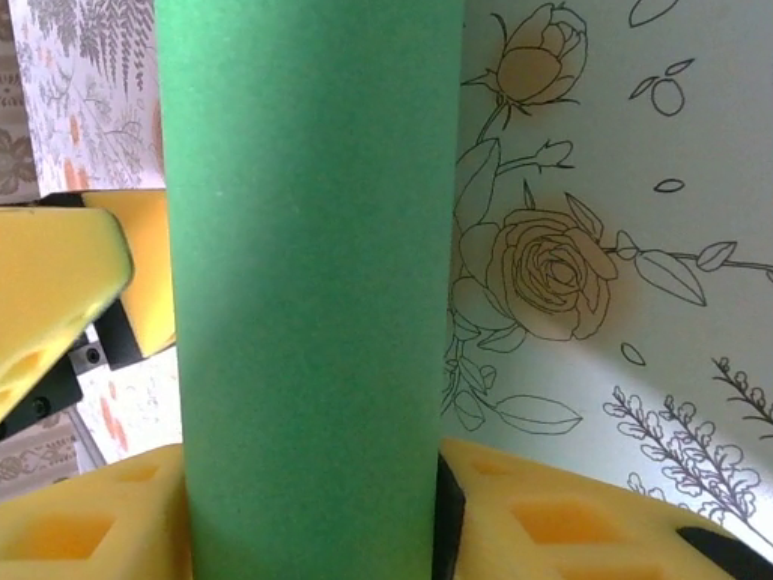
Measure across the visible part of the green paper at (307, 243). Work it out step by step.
Real span ≈ 3.2 cm
Edge pixels: (172, 243), (448, 243)
Apparent span = 448 − 172 = 276 px
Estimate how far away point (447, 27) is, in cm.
6.1
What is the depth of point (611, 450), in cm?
10.8
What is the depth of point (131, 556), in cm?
6.1
